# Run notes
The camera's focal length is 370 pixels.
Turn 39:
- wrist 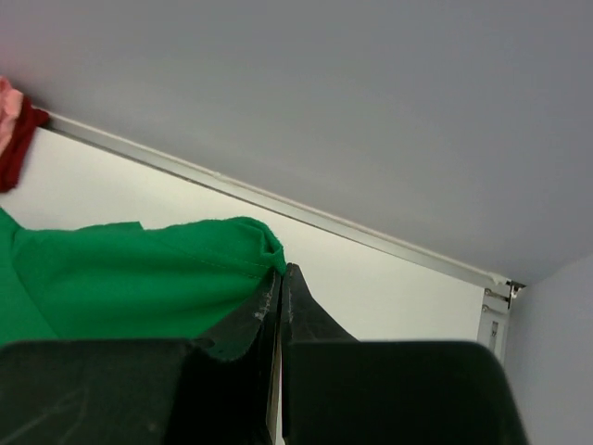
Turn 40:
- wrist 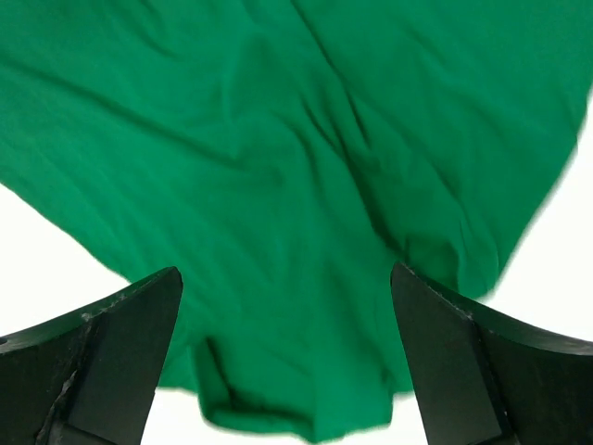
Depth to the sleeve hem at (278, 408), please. 303mm
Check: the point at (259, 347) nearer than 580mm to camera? yes
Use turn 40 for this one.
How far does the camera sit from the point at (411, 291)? 123mm
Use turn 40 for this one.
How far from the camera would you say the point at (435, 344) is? 102mm
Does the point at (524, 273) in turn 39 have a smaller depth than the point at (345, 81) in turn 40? no
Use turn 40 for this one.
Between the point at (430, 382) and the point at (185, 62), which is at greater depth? the point at (185, 62)
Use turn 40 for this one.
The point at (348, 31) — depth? 220mm
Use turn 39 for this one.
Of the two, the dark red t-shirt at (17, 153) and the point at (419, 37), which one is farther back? the dark red t-shirt at (17, 153)
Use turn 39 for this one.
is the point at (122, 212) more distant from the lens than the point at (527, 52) yes
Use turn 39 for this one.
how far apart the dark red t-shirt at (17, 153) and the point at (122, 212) 232mm
